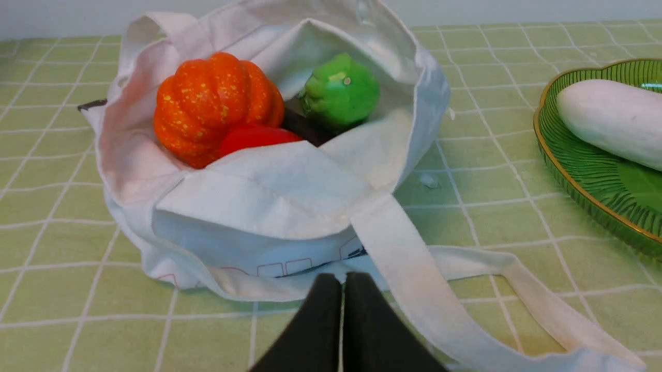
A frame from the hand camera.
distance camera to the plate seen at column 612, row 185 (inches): 13.6
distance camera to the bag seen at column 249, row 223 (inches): 9.1
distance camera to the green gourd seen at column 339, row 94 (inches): 11.4
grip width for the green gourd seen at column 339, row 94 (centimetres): 4.6
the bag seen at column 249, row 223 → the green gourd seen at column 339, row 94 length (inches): 4.1
